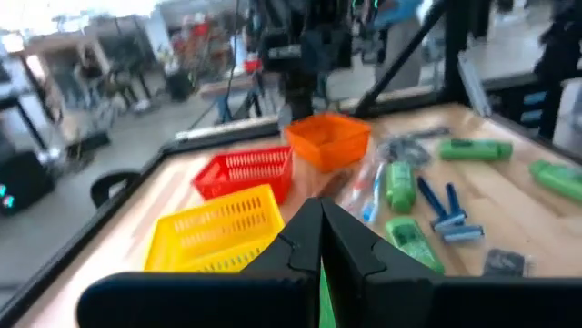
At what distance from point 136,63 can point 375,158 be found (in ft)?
15.223

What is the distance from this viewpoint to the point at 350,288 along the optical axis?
0.068 metres

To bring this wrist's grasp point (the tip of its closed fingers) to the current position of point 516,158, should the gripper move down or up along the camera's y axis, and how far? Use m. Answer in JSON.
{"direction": "up", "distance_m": 0.032}

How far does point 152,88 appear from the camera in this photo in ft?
14.409

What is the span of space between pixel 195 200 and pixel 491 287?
21.79 inches

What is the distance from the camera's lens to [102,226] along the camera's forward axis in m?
0.523

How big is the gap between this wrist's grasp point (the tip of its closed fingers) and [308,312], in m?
0.073

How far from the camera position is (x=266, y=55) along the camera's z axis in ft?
1.445

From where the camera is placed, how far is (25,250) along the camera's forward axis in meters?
2.261

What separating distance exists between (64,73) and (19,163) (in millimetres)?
1669

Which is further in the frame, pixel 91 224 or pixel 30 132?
pixel 30 132

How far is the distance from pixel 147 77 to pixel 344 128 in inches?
178.09

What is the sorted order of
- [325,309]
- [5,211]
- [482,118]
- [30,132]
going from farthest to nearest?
[30,132] → [5,211] → [482,118] → [325,309]

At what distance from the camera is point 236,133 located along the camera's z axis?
804mm

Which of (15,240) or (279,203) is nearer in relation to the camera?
(279,203)

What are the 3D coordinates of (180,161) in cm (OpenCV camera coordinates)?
(-28.7, -1.2, 74.9)

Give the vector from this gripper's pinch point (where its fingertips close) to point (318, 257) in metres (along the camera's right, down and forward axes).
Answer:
(-0.004, 0.001, -0.044)

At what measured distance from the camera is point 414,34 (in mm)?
662

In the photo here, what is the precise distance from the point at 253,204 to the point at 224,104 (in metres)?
1.497

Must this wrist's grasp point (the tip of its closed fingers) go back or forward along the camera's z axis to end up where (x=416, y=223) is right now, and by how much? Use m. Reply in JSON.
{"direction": "forward", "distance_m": 0.231}

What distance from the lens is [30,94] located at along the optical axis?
11.433ft

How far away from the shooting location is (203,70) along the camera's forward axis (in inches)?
176.15

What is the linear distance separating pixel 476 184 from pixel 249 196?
1.054ft

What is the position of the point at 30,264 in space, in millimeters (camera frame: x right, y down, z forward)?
(-1872, 700, 2076)

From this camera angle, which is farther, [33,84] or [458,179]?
[33,84]

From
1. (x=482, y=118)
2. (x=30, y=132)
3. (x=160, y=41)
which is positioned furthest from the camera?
(x=160, y=41)

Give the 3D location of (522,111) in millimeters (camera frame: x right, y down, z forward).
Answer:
(568, -135, 720)
